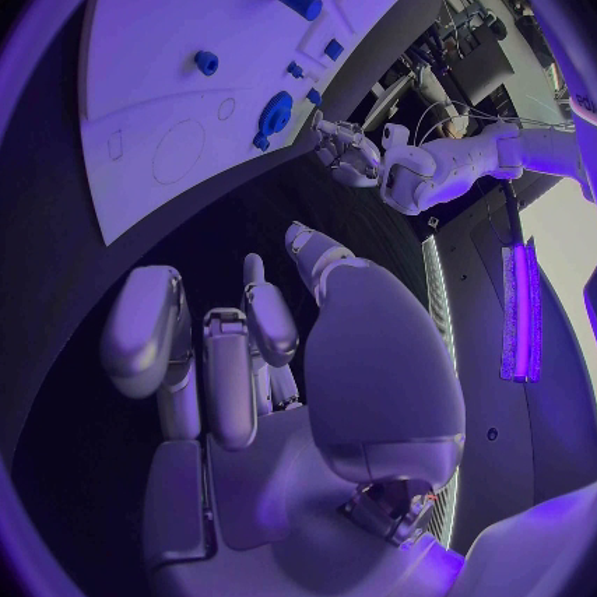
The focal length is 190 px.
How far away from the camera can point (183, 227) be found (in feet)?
0.873

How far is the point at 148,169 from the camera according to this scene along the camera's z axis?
4.93 inches

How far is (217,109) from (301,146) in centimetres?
39.1

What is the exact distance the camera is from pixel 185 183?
19.0cm

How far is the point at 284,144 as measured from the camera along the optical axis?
360 millimetres

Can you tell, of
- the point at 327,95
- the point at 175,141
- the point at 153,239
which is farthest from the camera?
the point at 327,95

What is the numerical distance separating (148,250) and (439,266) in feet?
8.431

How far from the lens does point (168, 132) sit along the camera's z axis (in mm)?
116

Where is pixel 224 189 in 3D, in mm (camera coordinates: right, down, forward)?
(-139, -163, 315)

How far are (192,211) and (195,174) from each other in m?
0.091

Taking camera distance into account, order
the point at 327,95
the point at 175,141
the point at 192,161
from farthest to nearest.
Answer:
the point at 327,95
the point at 192,161
the point at 175,141

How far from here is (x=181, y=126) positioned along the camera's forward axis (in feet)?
0.407

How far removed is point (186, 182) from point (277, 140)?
20.9 centimetres

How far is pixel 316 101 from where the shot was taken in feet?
0.853

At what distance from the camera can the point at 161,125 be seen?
0.344 ft

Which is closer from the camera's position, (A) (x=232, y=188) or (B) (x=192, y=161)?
(B) (x=192, y=161)

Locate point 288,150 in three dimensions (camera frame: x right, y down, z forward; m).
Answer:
(-0.026, -0.305, 0.427)

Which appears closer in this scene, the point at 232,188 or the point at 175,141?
the point at 175,141

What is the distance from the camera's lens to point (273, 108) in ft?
0.669

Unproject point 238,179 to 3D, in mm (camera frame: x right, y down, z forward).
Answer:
(-119, -188, 334)

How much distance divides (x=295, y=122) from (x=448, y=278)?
2173mm

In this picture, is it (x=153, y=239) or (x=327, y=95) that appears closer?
(x=153, y=239)

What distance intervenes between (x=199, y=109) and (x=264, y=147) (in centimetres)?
14.1
